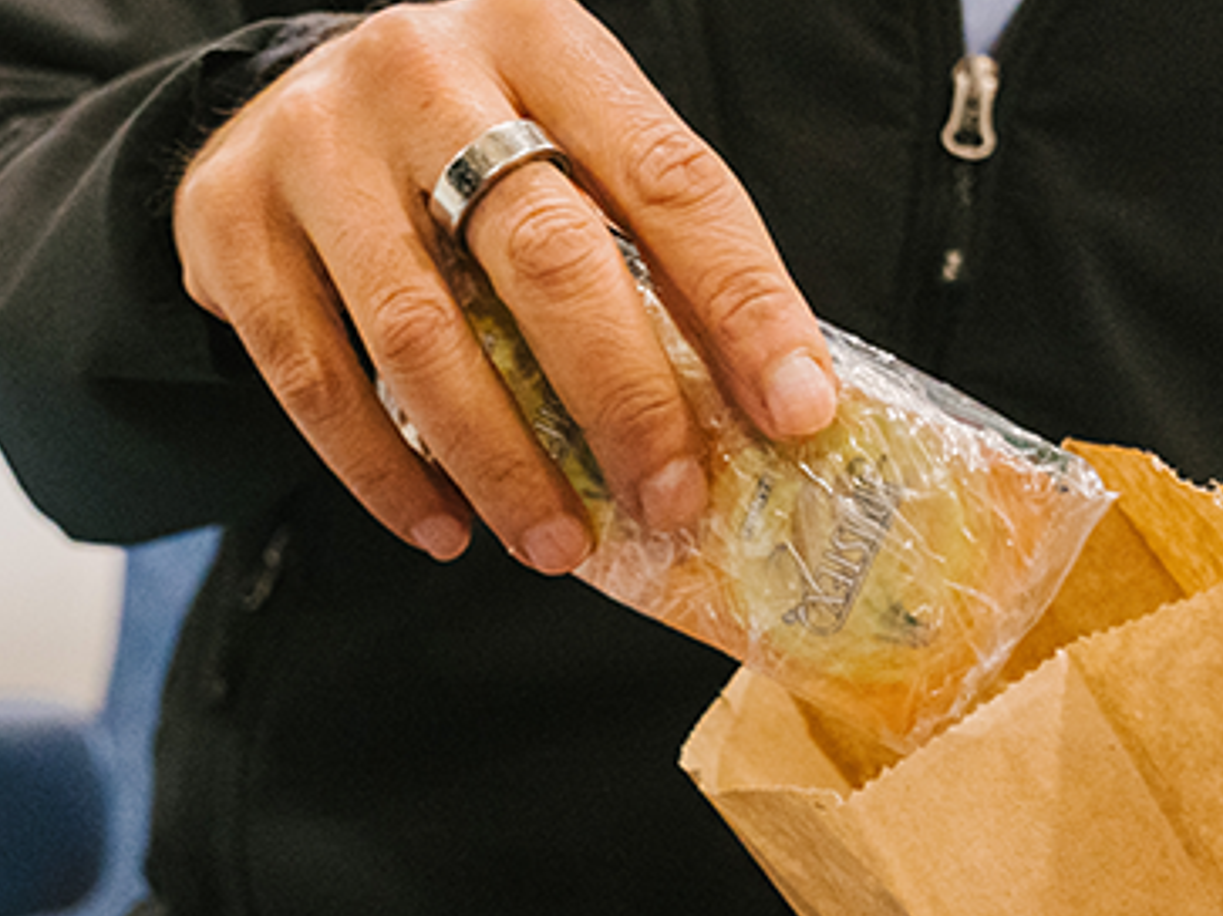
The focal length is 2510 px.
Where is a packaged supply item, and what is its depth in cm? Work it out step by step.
Position in the image: (833, 527)
Endpoints: (456, 298), (1049, 601)
Apparent span = √((1049 - 456)² + (601 - 298)²) = 666 px
True span ≈ 13.0 cm
Depth = focal length × true span / apparent span = 2510 × 13.0 / 666 = 49.0 cm
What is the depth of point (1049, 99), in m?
0.69
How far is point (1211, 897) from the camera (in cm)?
47.9
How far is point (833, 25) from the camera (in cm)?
69.0
